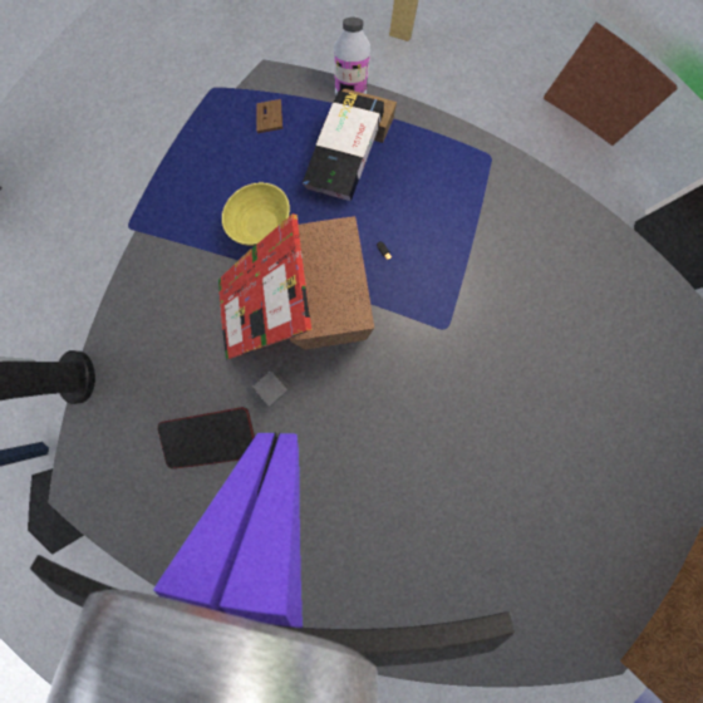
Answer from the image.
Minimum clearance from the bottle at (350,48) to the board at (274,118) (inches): 3.9
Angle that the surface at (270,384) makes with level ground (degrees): 1
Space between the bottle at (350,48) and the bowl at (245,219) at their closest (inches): 9.3
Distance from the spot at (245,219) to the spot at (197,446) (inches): 13.3
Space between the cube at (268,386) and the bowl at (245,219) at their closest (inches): 6.6
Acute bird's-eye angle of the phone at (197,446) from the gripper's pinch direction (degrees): 12
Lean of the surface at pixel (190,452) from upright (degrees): 90
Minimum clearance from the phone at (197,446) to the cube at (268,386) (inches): 1.3
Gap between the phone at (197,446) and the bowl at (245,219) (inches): 8.6
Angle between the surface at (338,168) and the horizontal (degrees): 18
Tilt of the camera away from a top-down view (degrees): 4
